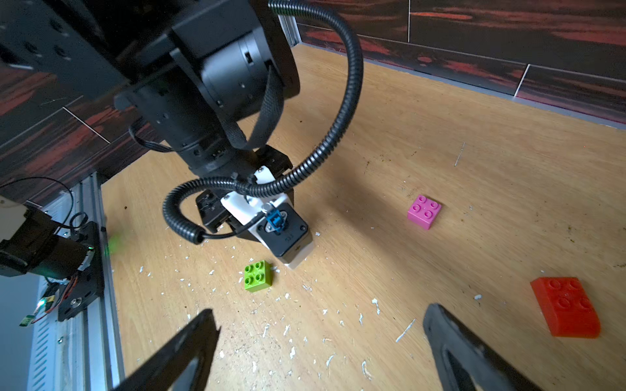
**Question:** Tell me how far into the scene the red brick @ column 566, row 306 sits, measured from the camera. Answer in centimeters.
**Answer:** 20.4 centimeters

**Question:** Given point column 509, row 136 and point column 406, row 38, return the one farther from the camera.
**Answer:** point column 406, row 38

**Question:** Can you tell me whether the pink brick @ column 424, row 212 or point column 169, row 129 is closer to the camera?
**Answer:** point column 169, row 129

